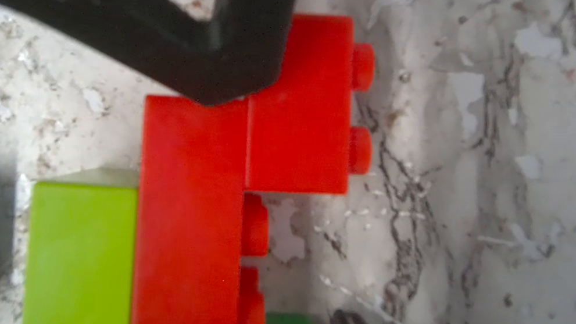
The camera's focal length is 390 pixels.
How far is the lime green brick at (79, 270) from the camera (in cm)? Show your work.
True size: about 1.9 cm
Edges: (26, 267), (132, 274)
Size in pixels = sqrt((132 - 26)^2 + (274 - 267)^2) = 106 px
Depth = focal length * true size / size in pixels = 390 * 1.9 / 106 = 7.0 cm
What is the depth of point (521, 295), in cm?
10.2
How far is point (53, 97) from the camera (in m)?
0.102
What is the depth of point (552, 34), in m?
0.106
